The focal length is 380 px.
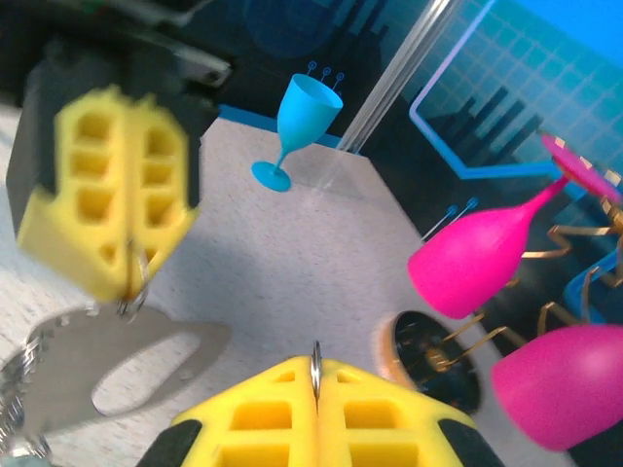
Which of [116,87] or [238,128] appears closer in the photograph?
[116,87]

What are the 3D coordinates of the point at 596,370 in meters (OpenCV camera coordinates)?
(0.209, 0.098, 0.279)

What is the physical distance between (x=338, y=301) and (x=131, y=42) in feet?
1.426

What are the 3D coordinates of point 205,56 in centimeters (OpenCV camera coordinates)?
(-4.4, -7.5, 15.7)

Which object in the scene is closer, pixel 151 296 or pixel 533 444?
pixel 151 296

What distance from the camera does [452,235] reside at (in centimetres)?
35.6

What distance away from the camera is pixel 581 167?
28.8 cm

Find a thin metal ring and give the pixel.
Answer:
[316,359]

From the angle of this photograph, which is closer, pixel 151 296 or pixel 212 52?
pixel 212 52

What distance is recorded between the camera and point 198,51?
0.154m

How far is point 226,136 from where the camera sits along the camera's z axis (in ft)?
2.197

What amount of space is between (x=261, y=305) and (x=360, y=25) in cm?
59.4

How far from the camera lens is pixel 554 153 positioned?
288 millimetres

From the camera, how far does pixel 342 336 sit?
0.482 metres

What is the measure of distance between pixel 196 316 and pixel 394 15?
0.693m

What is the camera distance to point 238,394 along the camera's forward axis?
0.240 feet

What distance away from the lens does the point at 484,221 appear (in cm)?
34.3
